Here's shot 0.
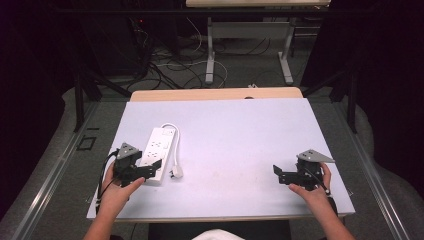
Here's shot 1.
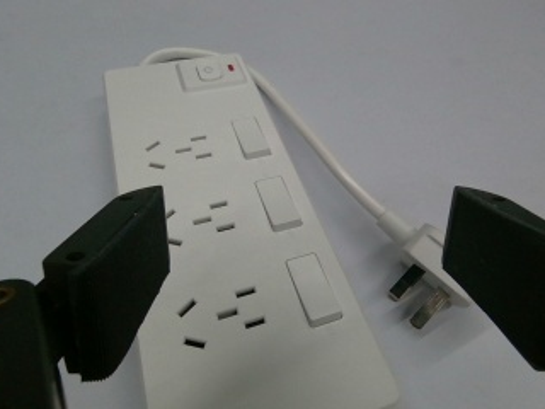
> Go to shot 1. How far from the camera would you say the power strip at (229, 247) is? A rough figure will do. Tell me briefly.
That's 158mm.
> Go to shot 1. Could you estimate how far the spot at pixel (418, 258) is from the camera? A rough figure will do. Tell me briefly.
Roughly 154mm from the viewpoint.
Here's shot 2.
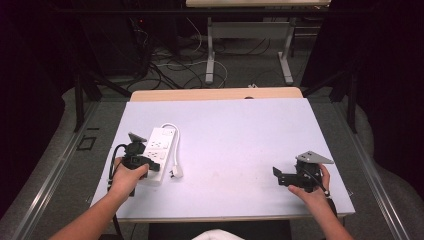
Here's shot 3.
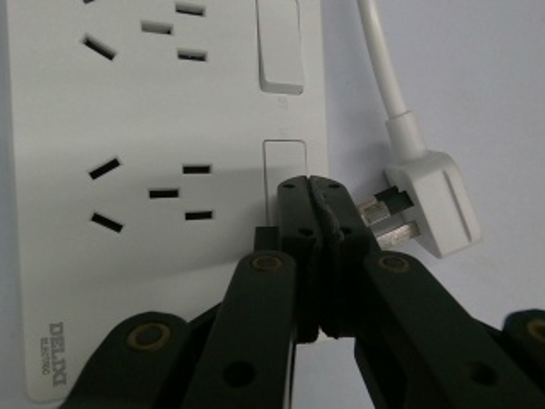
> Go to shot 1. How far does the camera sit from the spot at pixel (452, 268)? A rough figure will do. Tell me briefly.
The camera is 97mm from the spot at pixel (452, 268).
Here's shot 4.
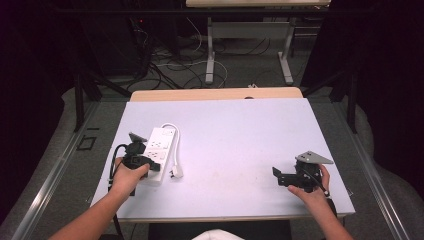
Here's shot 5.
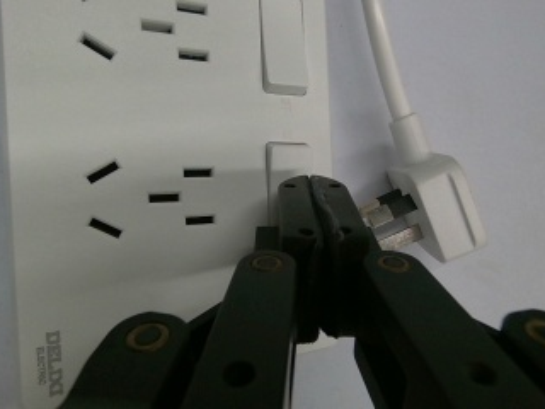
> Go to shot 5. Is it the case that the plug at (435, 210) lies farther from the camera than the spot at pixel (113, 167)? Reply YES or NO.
YES.
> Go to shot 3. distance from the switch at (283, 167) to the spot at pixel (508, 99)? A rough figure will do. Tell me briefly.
About 144mm apart.
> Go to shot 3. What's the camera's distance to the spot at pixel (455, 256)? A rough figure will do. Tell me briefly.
Depth: 170mm.
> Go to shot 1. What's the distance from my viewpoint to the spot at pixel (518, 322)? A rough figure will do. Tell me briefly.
Around 78mm.
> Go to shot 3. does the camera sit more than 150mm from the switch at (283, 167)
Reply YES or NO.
NO.
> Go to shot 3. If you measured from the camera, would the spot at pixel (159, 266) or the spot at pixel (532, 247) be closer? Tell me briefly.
The spot at pixel (159, 266).
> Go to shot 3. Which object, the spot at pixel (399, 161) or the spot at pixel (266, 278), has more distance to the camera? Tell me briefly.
Probably the spot at pixel (399, 161).
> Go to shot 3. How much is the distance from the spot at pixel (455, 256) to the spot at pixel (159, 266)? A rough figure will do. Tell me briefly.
It's about 136mm.
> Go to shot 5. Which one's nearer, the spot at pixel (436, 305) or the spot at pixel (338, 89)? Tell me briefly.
The spot at pixel (436, 305), I think.
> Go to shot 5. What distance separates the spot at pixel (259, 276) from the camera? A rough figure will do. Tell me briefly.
The spot at pixel (259, 276) sits about 68mm away.
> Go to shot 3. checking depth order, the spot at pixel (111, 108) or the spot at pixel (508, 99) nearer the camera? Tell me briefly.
Pretty sure it's the spot at pixel (111, 108).
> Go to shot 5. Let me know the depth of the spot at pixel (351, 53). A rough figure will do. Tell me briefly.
147mm or so.
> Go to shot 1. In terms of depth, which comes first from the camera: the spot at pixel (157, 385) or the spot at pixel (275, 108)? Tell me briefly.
Closer: the spot at pixel (157, 385)
